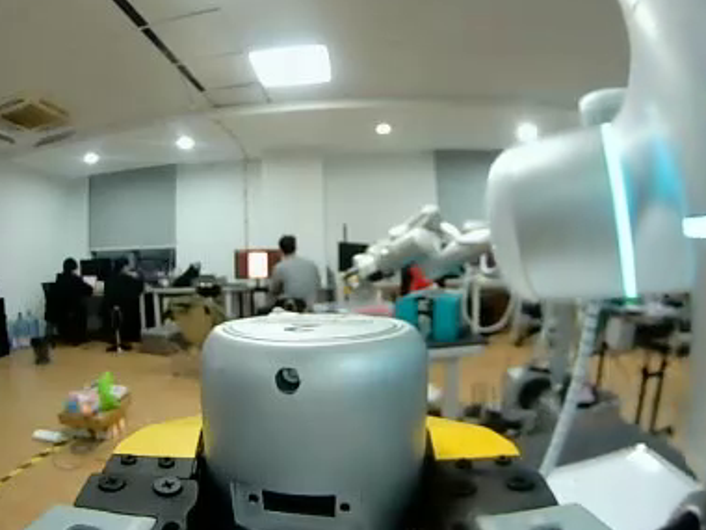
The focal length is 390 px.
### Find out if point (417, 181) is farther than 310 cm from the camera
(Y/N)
Y.

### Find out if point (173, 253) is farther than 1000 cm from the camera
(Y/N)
N.

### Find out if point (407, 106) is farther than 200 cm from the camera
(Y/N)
Y.

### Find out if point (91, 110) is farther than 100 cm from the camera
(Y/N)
Y.

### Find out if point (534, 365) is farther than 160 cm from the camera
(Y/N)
Y.

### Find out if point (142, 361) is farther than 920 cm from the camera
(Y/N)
N.

